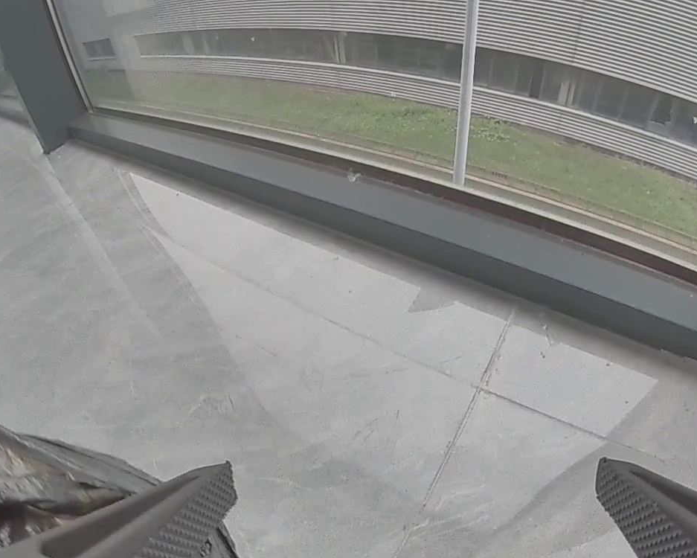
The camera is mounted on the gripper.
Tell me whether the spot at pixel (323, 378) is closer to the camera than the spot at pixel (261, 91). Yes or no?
Yes

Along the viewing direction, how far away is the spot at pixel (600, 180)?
346 mm.

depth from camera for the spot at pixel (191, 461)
That's 333 mm.

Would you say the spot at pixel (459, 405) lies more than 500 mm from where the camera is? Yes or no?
No

